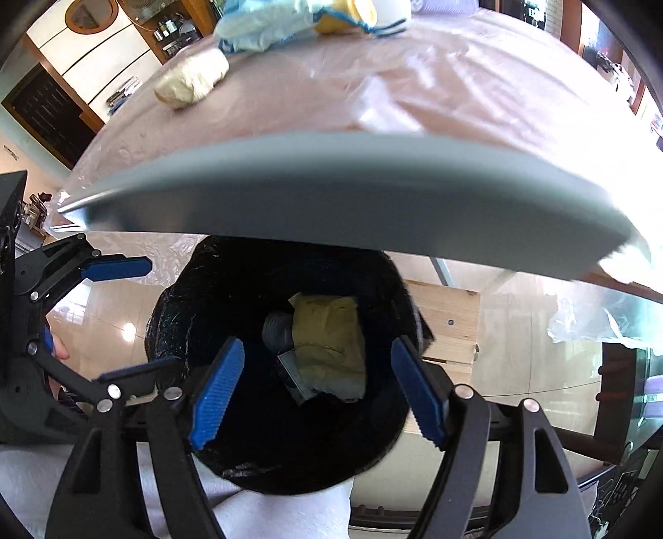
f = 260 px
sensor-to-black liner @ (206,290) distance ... 10 inches
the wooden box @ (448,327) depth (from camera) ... 15 inches
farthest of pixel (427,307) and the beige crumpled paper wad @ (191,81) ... pixel (427,307)
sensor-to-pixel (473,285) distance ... 32 inches
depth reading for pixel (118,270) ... 6 inches
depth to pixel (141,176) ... 3 inches
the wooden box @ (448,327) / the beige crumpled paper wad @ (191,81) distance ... 17 inches
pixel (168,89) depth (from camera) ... 4 inches
